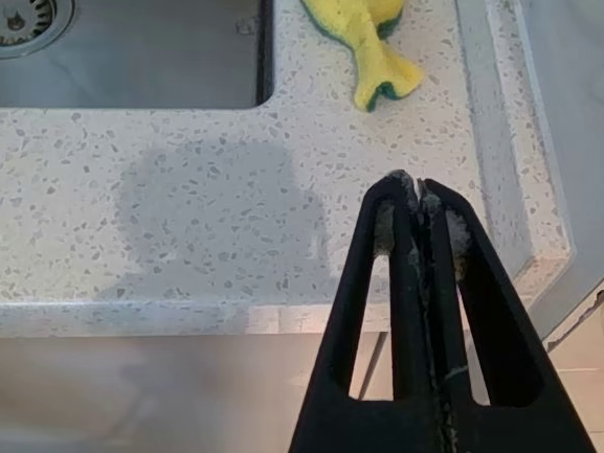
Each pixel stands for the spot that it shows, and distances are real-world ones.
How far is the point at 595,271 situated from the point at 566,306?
1.08 inches

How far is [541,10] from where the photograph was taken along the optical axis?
29.1cm

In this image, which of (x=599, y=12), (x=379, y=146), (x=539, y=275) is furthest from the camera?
(x=379, y=146)

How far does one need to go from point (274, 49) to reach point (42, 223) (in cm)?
14.5

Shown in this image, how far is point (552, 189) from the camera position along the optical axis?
0.276m

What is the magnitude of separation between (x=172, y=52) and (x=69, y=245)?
0.362 metres

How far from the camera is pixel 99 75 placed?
60.6 centimetres

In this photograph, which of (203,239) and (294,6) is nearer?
(203,239)

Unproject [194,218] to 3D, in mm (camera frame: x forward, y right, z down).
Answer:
(306, -47, -3)

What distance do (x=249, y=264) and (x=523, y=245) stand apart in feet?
0.385

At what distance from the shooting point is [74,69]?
607 millimetres

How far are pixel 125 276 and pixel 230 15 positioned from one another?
41.7cm

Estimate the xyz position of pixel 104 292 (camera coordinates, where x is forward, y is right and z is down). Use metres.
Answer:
(0.290, -0.082, 0.028)

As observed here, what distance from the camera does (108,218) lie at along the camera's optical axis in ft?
1.001

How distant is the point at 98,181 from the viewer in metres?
0.313

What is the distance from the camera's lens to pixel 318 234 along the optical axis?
0.304 m

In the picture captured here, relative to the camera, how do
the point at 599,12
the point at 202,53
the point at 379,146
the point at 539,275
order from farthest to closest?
the point at 202,53, the point at 379,146, the point at 539,275, the point at 599,12

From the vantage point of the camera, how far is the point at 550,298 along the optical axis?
288 mm

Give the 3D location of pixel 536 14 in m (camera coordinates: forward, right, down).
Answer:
(0.296, 0.106, -0.096)

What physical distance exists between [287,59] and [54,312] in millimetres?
167

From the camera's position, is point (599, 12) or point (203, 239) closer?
point (599, 12)

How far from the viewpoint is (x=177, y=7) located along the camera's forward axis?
0.649 meters

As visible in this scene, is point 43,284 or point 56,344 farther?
point 56,344
